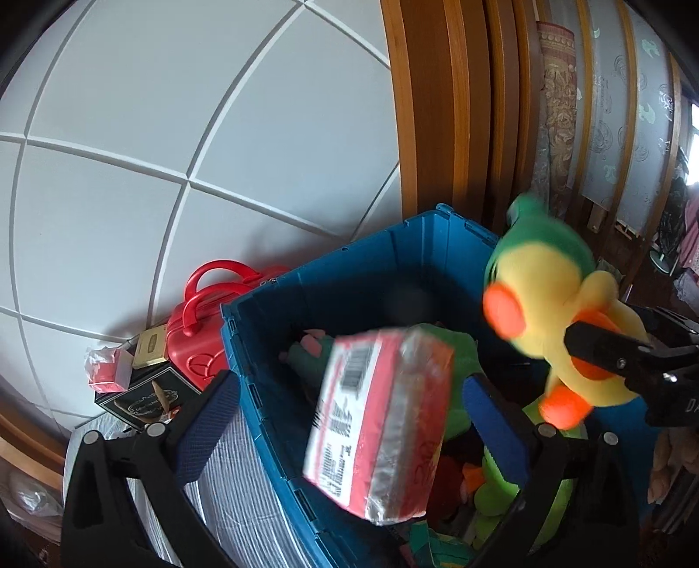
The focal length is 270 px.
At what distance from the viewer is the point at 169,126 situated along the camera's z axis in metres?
0.325

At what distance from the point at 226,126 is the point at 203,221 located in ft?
0.643

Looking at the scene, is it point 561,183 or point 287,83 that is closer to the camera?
point 287,83

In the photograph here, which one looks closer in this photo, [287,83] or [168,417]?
[287,83]

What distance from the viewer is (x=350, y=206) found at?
62.9 cm

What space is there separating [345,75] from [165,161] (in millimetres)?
392

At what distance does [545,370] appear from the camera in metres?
0.339

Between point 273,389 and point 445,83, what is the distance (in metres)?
0.632

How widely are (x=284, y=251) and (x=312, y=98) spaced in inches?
13.79

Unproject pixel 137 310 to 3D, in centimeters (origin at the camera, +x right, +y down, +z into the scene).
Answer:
(-49.6, 3.4, 48.6)

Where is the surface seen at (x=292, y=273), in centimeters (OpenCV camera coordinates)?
(-8.4, -3.3, 39.0)

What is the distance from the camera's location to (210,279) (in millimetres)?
500

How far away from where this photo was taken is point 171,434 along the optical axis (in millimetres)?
64

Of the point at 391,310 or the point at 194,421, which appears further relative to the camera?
the point at 391,310

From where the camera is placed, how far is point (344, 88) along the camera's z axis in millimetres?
433

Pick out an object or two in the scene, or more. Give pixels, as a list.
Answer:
- red-and-white packet [380,424]
- blue bin [271,349]

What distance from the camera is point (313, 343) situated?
1.285 ft

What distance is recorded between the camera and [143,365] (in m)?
0.434
